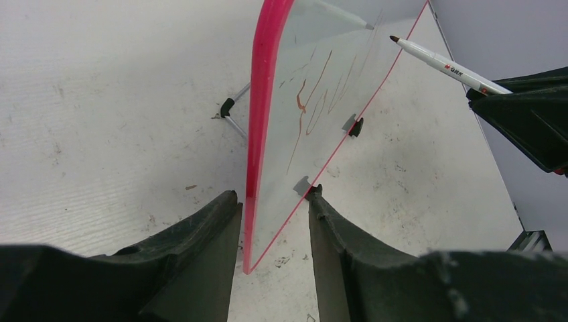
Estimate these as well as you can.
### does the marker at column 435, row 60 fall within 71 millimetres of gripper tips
no

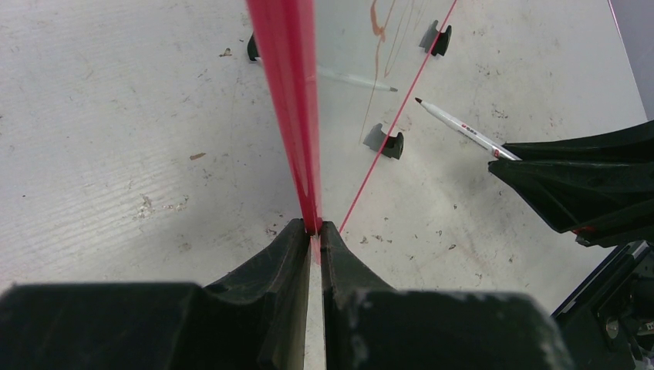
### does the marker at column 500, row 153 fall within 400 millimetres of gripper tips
yes

